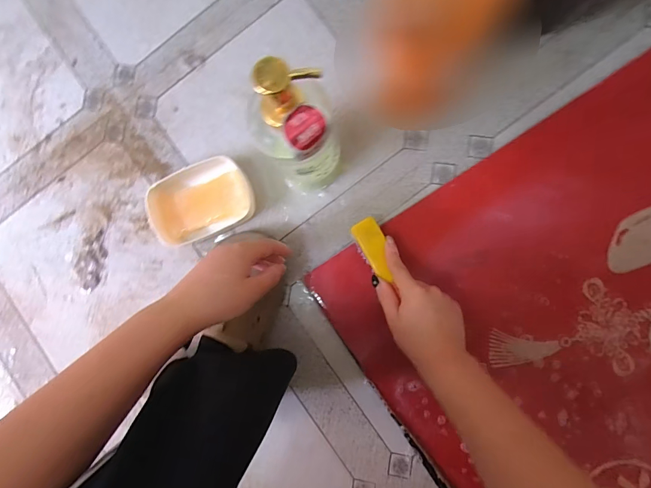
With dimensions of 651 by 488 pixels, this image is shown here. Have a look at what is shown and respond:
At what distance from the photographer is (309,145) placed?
29.0 cm

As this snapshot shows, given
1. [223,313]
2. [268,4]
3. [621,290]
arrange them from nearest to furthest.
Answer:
[223,313], [621,290], [268,4]

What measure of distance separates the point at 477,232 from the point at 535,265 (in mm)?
74

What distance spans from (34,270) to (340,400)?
17.33 inches

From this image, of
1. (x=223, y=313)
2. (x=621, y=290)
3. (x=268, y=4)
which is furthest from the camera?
(x=268, y=4)

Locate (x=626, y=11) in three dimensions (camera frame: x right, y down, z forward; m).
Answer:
(0.352, -0.272, 0.422)

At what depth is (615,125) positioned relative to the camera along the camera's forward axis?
1.367ft

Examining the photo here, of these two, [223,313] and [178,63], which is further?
[178,63]

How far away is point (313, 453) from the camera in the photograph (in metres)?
0.438

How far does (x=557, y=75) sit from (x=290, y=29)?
32.9 cm

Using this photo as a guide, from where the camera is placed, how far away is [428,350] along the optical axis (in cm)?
33.8

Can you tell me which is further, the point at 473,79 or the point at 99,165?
the point at 99,165

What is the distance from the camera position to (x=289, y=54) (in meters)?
0.461

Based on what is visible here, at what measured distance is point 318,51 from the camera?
1.500 ft

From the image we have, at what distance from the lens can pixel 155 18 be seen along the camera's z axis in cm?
47.9

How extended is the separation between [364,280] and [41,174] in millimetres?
457

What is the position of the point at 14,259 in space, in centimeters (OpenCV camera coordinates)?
(-42.1, 2.1, 48.8)

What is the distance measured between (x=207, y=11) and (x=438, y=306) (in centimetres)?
47.2

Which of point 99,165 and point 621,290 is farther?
point 99,165

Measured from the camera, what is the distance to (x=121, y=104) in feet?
1.575

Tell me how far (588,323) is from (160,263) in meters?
0.521

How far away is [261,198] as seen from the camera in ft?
1.497

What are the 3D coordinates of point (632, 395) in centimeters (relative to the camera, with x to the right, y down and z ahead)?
(34.3, 17.0, 40.3)
